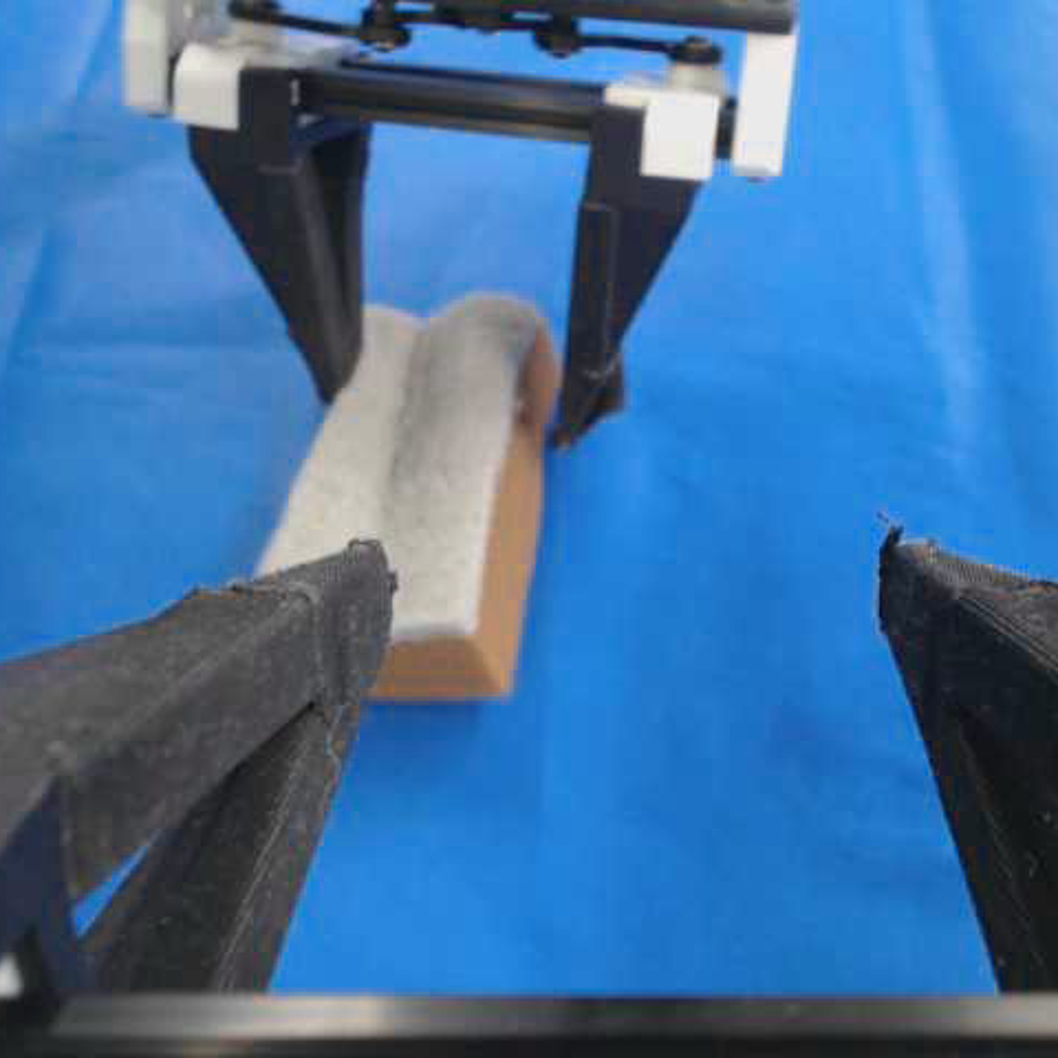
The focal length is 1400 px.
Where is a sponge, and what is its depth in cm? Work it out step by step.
Location: (424, 463)
Edges: (300, 472), (539, 512)
Size in pixels = sqrt((539 - 300)^2 + (512 - 472)^2) = 242 px
True size: about 5.9 cm
Distance from the camera = focal length * true size / size in pixels = 1400 * 5.9 / 242 = 34.1 cm
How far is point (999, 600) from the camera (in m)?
0.13
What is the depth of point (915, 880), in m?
0.30
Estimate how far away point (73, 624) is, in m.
0.35
